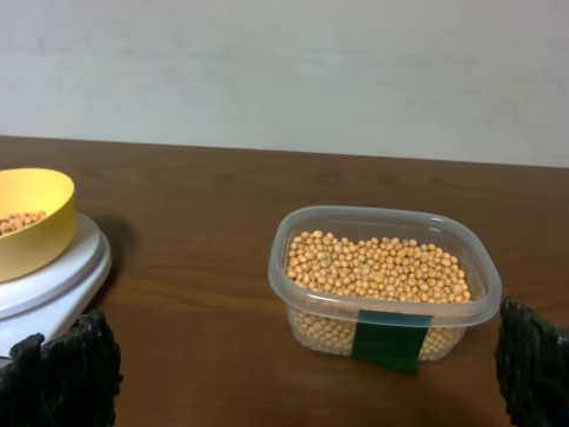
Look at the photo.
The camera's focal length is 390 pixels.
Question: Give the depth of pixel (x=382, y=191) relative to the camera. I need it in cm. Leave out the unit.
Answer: 51.1

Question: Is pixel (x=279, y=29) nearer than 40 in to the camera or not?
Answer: yep

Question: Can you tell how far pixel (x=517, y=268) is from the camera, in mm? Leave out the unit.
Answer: 378

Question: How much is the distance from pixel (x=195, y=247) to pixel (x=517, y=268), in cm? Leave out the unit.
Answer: 32.9

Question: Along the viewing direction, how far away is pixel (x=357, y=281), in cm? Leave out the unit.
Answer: 28.6

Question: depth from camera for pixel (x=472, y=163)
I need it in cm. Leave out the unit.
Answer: 60.0

